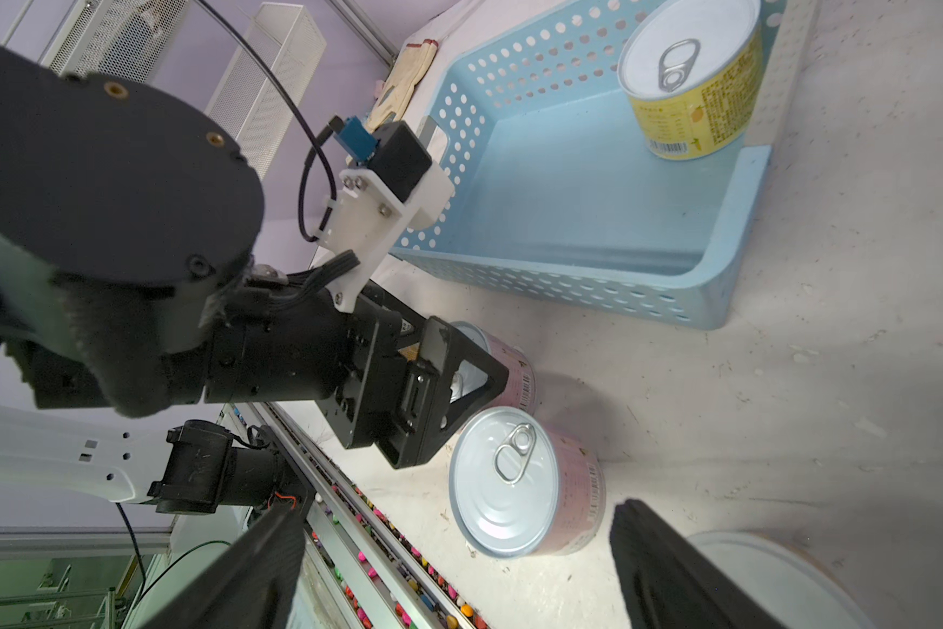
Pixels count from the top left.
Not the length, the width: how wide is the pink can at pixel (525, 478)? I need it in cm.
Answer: Roughly 9.3 cm.
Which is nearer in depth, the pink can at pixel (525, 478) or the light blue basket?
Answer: That would be the pink can.
